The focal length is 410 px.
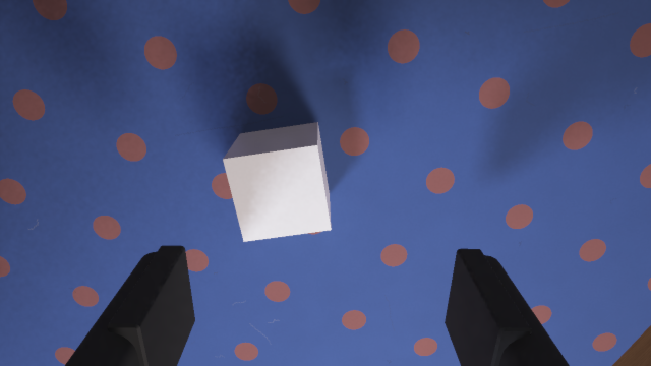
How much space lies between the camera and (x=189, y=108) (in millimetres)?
142

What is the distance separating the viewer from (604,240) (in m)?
0.16

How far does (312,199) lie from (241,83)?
48 mm

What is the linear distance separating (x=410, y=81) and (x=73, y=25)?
11.1cm

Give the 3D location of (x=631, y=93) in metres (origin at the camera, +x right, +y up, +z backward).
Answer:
(0.105, 0.031, -0.142)

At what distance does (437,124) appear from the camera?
145 mm

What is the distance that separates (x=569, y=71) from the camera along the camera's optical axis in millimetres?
139

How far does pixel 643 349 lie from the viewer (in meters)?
1.12

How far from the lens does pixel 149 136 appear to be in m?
0.15

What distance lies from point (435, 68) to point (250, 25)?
0.205 feet

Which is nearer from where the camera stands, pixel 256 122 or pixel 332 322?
pixel 256 122

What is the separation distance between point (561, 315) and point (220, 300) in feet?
0.48

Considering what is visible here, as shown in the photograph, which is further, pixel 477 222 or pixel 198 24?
pixel 477 222

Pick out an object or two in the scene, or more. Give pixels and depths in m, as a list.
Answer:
- block [279, 182]: 0.123 m

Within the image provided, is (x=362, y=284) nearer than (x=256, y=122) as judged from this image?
No

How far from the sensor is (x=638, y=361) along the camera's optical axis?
113.5 cm

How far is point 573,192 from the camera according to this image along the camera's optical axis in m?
0.16

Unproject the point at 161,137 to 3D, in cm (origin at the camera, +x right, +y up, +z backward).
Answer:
(-5.8, 1.6, -14.6)
